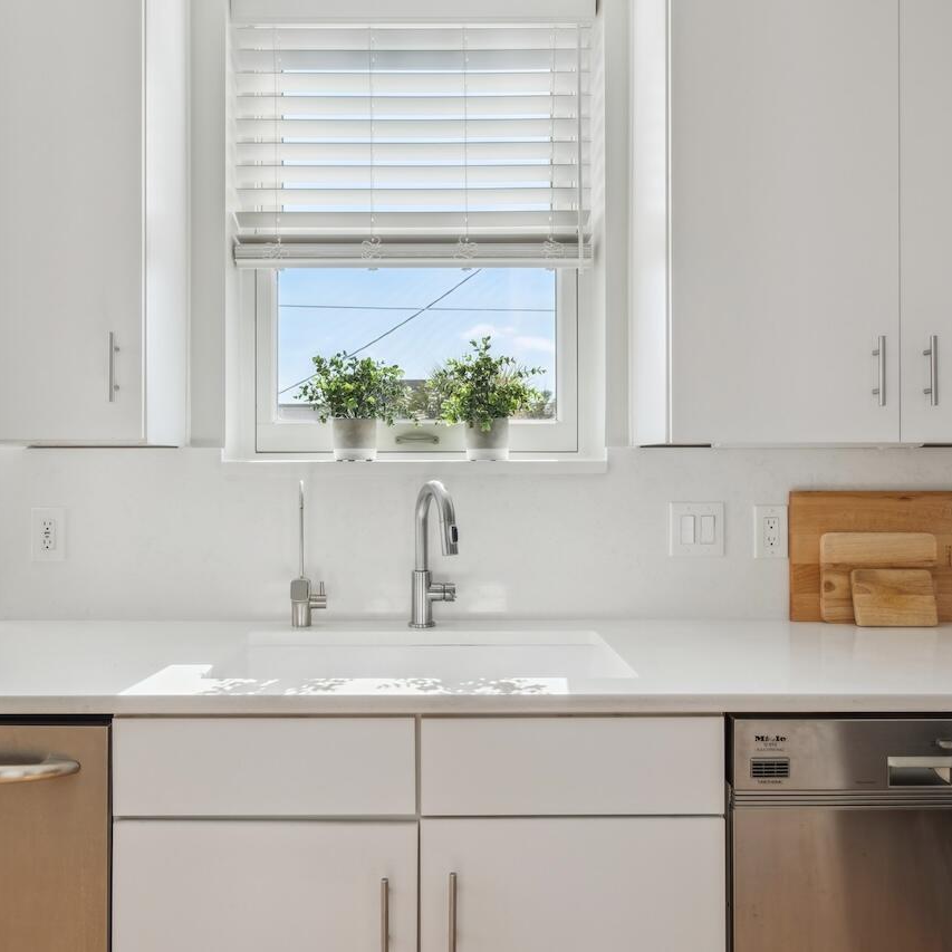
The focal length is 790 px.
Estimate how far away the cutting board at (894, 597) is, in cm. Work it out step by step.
Edges: (852, 597), (936, 598)
True size ~ 18.6 cm
Size in pixels = sqrt((936 - 852)**2 + (598 - 597)**2) = 84 px
Distance from the camera = focal length * true size / size in pixels = 790 * 18.6 / 84 = 174.9 cm
